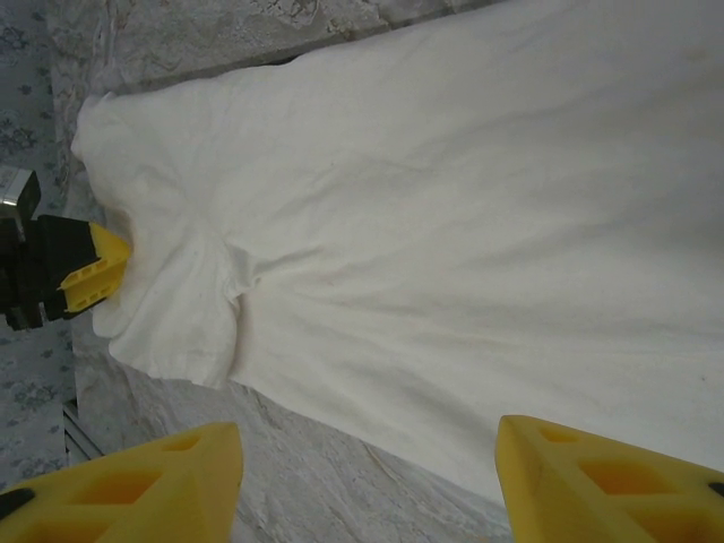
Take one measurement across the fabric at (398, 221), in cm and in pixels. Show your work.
True span ≈ 20.8 cm
Edges: (398, 32), (398, 455)
Span in pixels = 455 − 32 = 423 px
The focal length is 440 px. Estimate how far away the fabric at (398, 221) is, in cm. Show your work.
Depth = focal length × true span ÷ span in pixels = 440 × 20.8 ÷ 423 = 21.6 cm
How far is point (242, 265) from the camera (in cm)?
30.0
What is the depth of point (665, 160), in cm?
14.2
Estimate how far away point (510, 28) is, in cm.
16.9
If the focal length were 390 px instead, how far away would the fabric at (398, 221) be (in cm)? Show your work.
Depth = focal length × true span ÷ span in pixels = 390 × 20.8 ÷ 423 = 19.2 cm
